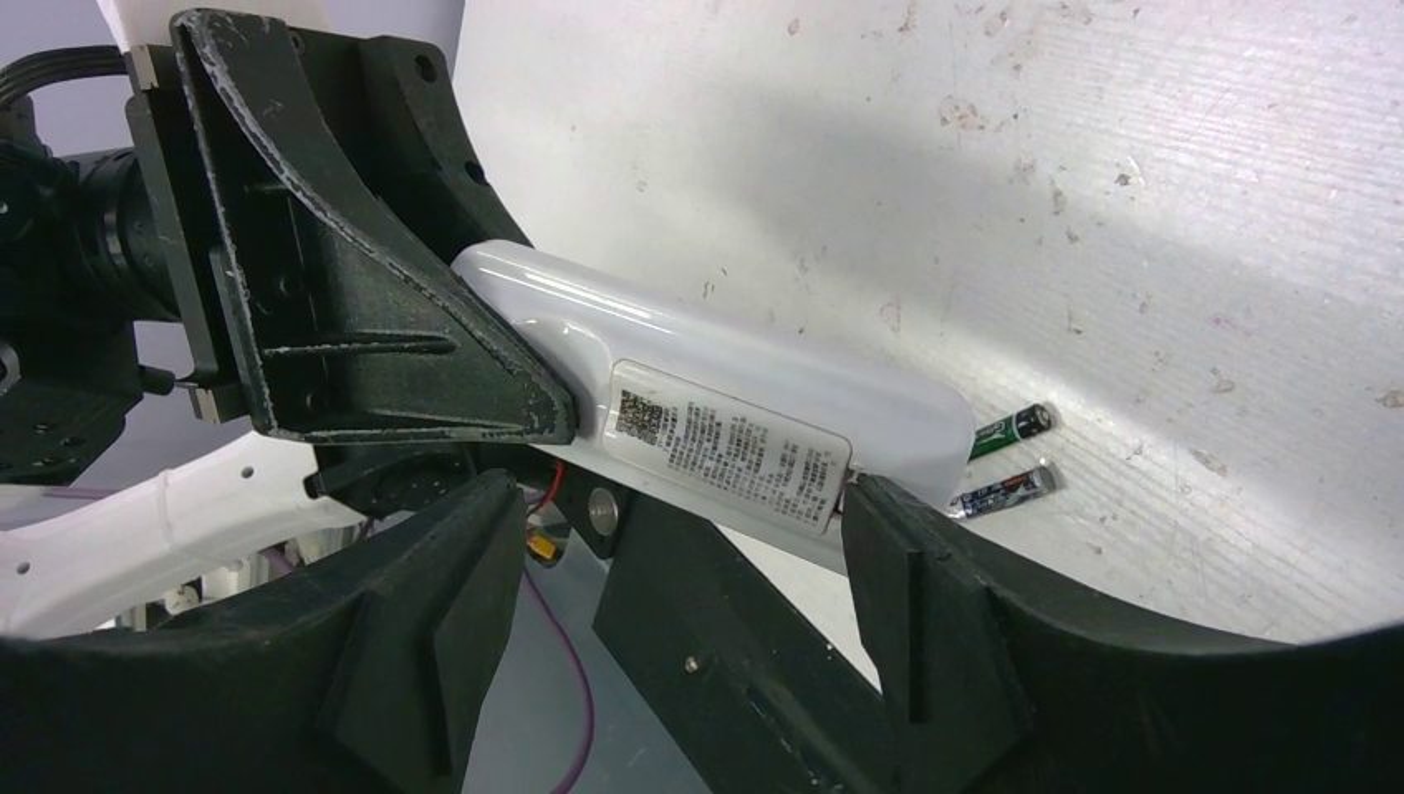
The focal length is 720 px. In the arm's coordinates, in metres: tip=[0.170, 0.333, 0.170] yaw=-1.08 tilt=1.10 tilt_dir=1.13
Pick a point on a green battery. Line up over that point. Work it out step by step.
Green battery: at (1020, 425)
Where the gripper would land: (724, 476)
Gap right in the image ≈ -0.001 m
Gap up in the image ≈ 0.000 m
Image right, in the arm's axes = (cos(yaw), sin(yaw)) = (cos(-1.08), sin(-1.08)) = (0.471, -0.882)
Image up, in the arm's axes = (-sin(yaw), cos(yaw)) = (0.882, 0.471)
Move = gap right * image right + gap up * image up = -0.001 * (0.471, -0.882) + 0.000 * (0.882, 0.471) = (0.000, 0.001) m
Target = tip + move = (0.170, 0.333) + (0.000, 0.001) = (0.170, 0.334) m
Distance to move = sqrt(0.000^2 + 0.001^2) = 0.001 m
Lined up already (within 0.02 m)? 0.001 < 0.02, so yes
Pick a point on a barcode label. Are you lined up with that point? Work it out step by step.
Barcode label: at (734, 450)
Where the gripper would land: (724, 476)
Gap right in the image ≈ 0.002 m
Gap up in the image ≈ 0.006 m
Image right, in the arm's axes = (cos(yaw), sin(yaw)) = (cos(-1.08), sin(-1.08)) = (0.471, -0.882)
Image up, in the arm's axes = (-sin(yaw), cos(yaw)) = (0.882, 0.471)
Move = gap right * image right + gap up * image up = 0.002 * (0.471, -0.882) + 0.006 * (0.882, 0.471) = (0.006, 0.001) m
Target = tip + move = (0.170, 0.333) + (0.006, 0.001) = (0.176, 0.334) m
Distance to move = sqrt(0.006^2 + 0.001^2) = 0.006 m
Lined up (within 0.02 m)? 0.006 < 0.02, so yes
